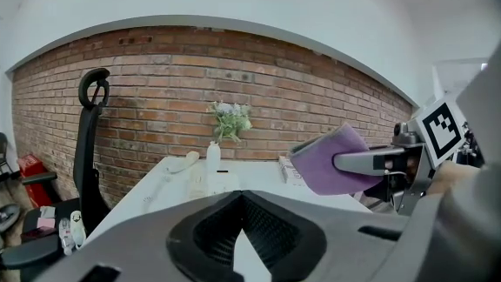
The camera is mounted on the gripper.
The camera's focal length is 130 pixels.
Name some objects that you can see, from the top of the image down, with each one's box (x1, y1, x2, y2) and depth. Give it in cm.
flower bouquet: [207, 102, 252, 143]; 54.0 cm
white vase: [206, 141, 221, 174]; 55.9 cm

